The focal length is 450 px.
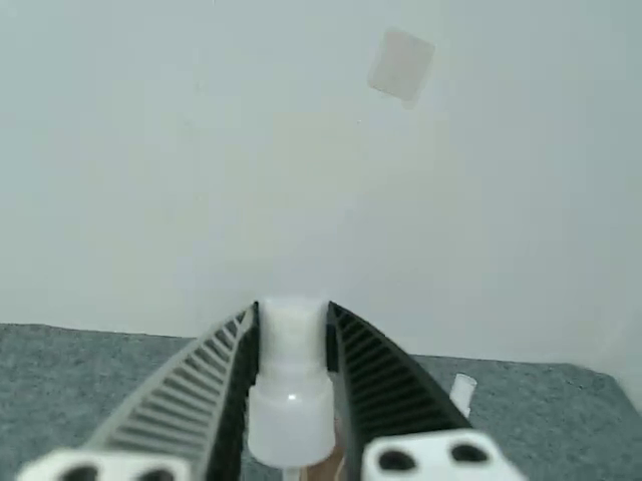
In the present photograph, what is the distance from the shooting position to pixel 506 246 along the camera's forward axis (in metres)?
0.585

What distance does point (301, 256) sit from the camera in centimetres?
51.6

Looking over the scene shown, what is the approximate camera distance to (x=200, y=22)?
1.334ft

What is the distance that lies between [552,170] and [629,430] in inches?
13.37

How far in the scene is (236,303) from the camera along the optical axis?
0.521m

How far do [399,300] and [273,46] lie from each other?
1.078 feet

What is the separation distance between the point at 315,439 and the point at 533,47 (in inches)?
19.52

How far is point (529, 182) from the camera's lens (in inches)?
21.70

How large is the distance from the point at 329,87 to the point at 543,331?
0.469m

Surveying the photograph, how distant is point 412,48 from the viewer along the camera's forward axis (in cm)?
46.3

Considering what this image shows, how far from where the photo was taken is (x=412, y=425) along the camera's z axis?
8.2 centimetres

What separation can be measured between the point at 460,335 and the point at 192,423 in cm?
59.0

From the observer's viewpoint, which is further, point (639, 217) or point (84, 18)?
point (639, 217)

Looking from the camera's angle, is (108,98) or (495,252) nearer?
(108,98)

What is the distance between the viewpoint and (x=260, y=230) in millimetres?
493

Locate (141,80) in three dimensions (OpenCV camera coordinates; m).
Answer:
(-0.161, -0.149, 0.413)

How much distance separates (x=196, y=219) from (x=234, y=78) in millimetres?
146

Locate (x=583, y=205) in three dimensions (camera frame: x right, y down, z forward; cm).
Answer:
(33.4, -4.9, 57.8)

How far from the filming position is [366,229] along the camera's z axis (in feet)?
1.721

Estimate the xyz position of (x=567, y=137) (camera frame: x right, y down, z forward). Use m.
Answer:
(0.290, -0.125, 0.534)
